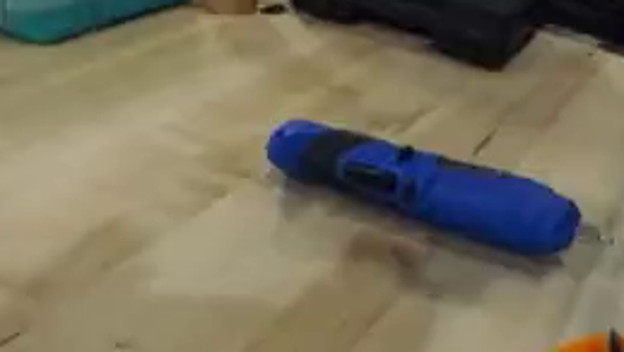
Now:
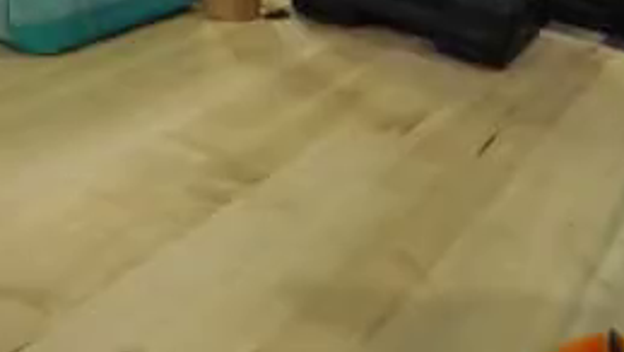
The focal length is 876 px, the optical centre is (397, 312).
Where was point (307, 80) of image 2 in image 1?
[304, 76]
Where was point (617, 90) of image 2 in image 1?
[613, 93]
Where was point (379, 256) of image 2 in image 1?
[374, 253]
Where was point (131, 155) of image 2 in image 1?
[126, 146]
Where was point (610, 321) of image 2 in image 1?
[608, 322]
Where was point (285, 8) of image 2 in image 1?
[283, 3]
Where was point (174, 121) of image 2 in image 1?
[170, 113]
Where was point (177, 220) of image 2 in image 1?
[171, 212]
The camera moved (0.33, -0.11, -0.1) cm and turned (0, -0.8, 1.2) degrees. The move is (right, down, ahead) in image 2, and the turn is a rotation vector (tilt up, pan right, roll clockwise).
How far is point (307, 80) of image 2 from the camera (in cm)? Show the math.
Same point in image 1: (304, 76)
Lens distortion: small
With the camera's turn undone = (304, 76) rotated by (0, 0.8, -1.2) degrees = (311, 78)
Disparity in x = 311 - 307 = 4 px, too small to triangulate
Depth: about 75.7 cm
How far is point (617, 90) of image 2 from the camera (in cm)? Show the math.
Same point in image 1: (613, 93)
Lens distortion: small
With the camera's turn undone = (613, 93) rotated by (0, 0.8, -1.2) degrees = (621, 88)
Disparity in x = 621 - 617 = 4 px, too small to triangulate
Depth: about 85.8 cm
